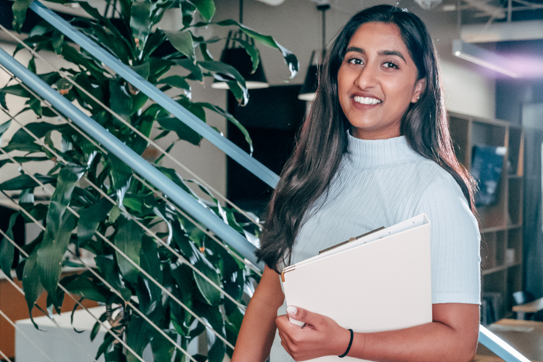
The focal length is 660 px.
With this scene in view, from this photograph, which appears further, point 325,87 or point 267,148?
point 267,148

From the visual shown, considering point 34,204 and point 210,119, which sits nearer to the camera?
point 34,204

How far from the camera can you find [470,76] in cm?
635

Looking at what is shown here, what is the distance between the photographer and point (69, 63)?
5.53 metres

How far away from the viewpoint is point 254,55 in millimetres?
1952

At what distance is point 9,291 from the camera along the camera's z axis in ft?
15.2

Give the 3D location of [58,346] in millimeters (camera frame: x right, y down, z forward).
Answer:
(-1062, 826, 3227)

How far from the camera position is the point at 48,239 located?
1.52 meters

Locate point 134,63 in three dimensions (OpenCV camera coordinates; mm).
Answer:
(-380, -325, 1810)

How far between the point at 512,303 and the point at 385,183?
5861mm

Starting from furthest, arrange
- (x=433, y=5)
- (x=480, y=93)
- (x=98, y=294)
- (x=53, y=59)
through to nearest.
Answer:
1. (x=480, y=93)
2. (x=53, y=59)
3. (x=433, y=5)
4. (x=98, y=294)

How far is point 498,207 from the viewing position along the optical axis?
6416 mm

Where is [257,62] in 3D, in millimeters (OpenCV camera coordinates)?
(-42, -349, 1939)

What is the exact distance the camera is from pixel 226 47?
15.8ft

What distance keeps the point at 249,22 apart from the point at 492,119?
95.4 inches

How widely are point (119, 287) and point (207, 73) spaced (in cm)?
64

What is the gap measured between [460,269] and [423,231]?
0.10 meters

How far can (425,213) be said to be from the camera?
96 centimetres

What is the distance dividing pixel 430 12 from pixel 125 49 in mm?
4357

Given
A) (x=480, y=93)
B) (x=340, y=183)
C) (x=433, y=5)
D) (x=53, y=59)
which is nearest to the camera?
(x=340, y=183)

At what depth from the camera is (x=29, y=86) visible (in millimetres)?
1558

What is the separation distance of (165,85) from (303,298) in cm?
115
